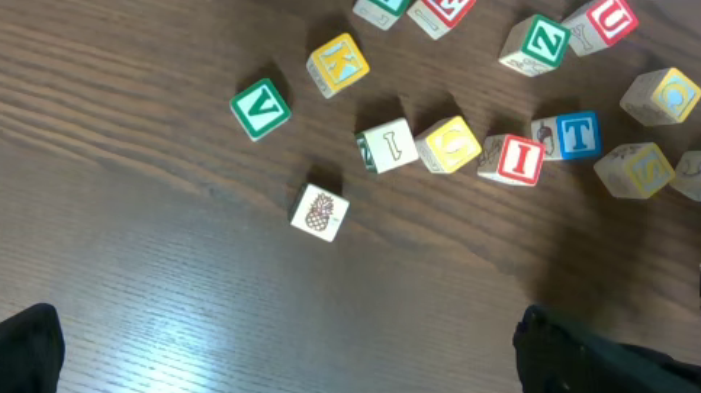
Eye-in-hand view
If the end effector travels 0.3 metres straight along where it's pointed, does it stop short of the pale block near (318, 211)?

no

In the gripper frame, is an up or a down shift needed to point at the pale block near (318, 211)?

down

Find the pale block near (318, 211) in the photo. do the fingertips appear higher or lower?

lower

